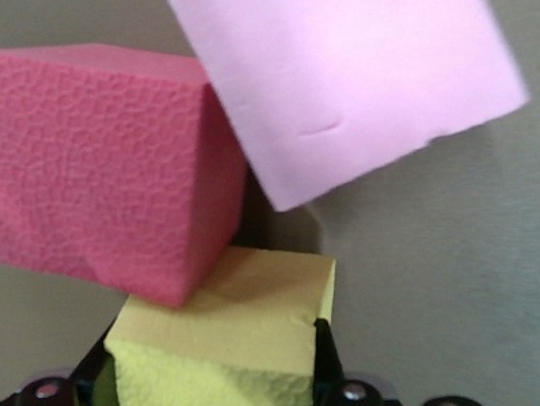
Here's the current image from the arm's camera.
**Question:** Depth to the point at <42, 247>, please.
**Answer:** approximately 5.6 inches

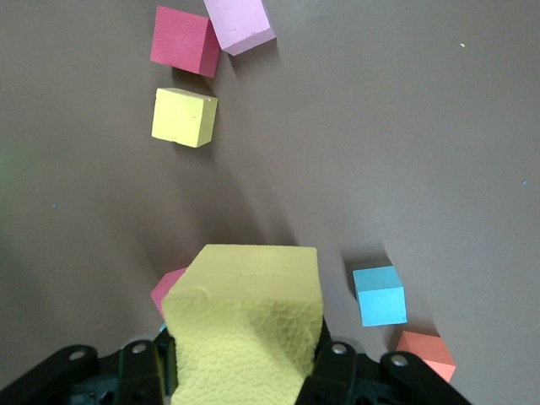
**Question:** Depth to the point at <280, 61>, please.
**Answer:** approximately 16.4 inches

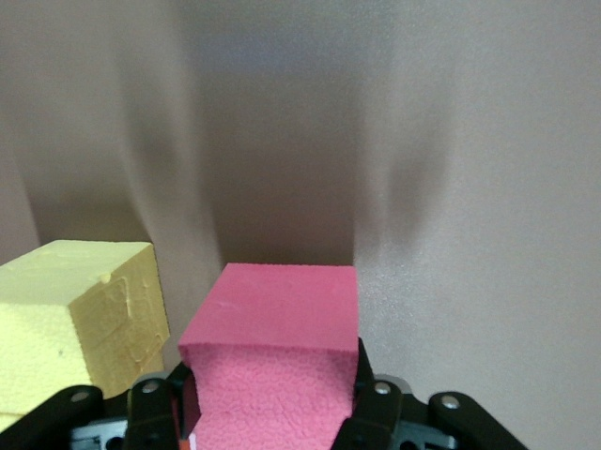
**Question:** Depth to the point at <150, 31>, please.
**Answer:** approximately 6.2 inches

